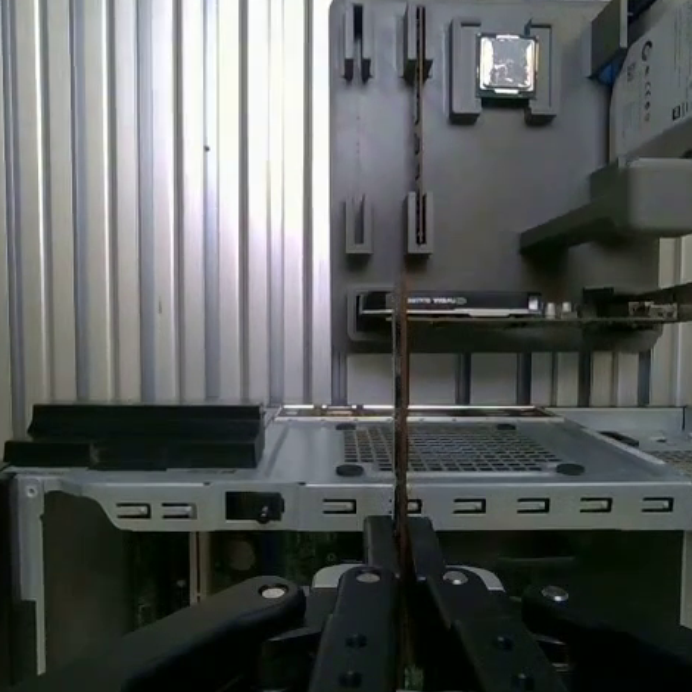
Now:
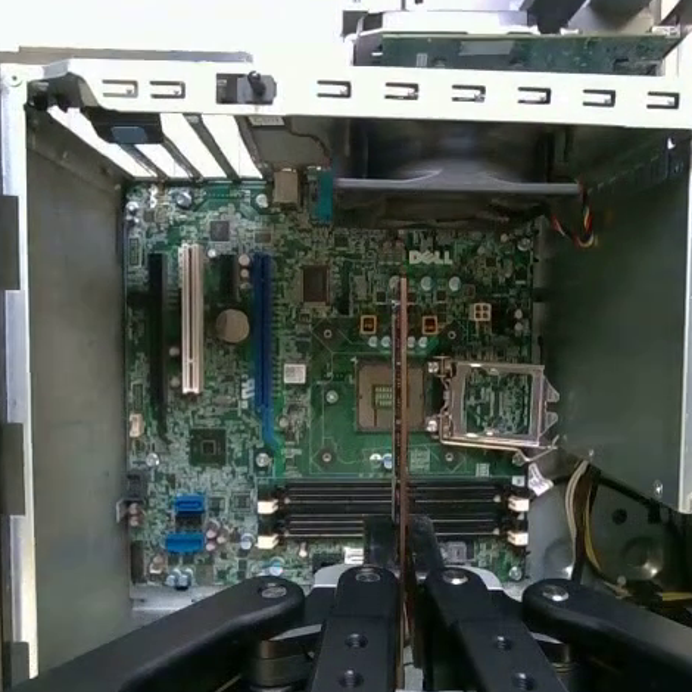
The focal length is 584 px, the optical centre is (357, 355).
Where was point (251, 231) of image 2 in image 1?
hidden
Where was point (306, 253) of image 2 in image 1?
hidden
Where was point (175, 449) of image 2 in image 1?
hidden
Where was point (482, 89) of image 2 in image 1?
[482, 501]
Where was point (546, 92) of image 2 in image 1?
[545, 501]
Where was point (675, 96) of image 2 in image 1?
[669, 500]
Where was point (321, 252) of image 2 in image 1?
hidden
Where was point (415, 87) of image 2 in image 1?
[418, 502]
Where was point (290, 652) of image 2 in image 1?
on the gripper
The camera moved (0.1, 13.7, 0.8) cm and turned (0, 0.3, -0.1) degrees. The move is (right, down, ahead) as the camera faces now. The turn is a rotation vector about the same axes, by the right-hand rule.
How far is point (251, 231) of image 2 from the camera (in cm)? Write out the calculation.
Same point in image 1: hidden, so can't triangulate
Depth: about 34.6 cm
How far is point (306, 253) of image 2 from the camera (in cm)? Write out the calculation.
Same point in image 1: hidden, so can't triangulate
Depth: about 34.8 cm
